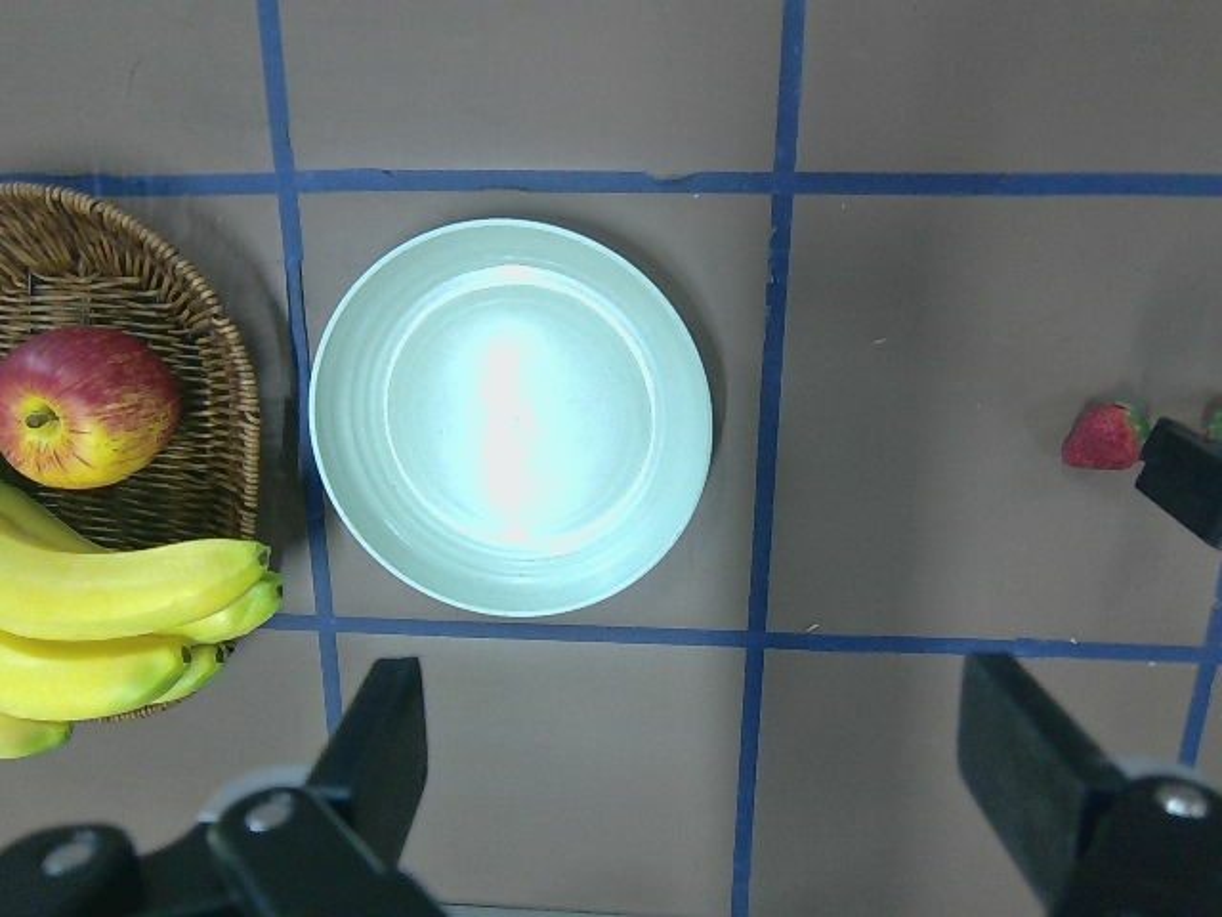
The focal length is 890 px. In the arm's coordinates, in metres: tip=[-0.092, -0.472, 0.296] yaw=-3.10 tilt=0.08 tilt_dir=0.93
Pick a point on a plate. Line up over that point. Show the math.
Plate: at (510, 409)
Spot straight below the gripper: (691, 383)
Gap right in the image: about -0.091 m
Gap up in the image: about -0.015 m
Image right, in the arm's axes = (cos(yaw), sin(yaw)) = (cos(-3.10), sin(-3.10)) = (-0.999, -0.042)
Image up, in the arm's axes = (-sin(yaw), cos(yaw)) = (0.042, -0.999)
Move = gap right * image right + gap up * image up = -0.091 * (-0.999, -0.042) + (-0.015) * (0.042, -0.999) = (0.090, 0.019) m
New position = tip + move = (-0.092, -0.472) + (0.090, 0.019) = (-0.002, -0.453) m
Distance to move = sqrt(0.090^2 + 0.019^2) = 0.092 m
Lined up before the move (within 0.02 m)? 0.092 >= 0.02, so no
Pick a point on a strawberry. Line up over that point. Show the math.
Strawberry: at (1110, 430)
Spot straight below the gripper: (691, 383)
Gap right in the image: about 0.195 m
Gap up in the image: about -0.024 m
Image right, in the arm's axes = (cos(yaw), sin(yaw)) = (cos(-3.10), sin(-3.10)) = (-0.999, -0.042)
Image up, in the arm's axes = (-sin(yaw), cos(yaw)) = (0.042, -0.999)
Move = gap right * image right + gap up * image up = 0.195 * (-0.999, -0.042) + (-0.024) * (0.042, -0.999) = (-0.196, 0.016) m
New position = tip + move = (-0.092, -0.472) + (-0.196, 0.016) = (-0.288, -0.456) m
Distance to move = sqrt((-0.196)^2 + 0.016^2) = 0.197 m
Lined up before the move (within 0.02 m)? 0.197 >= 0.02, so no
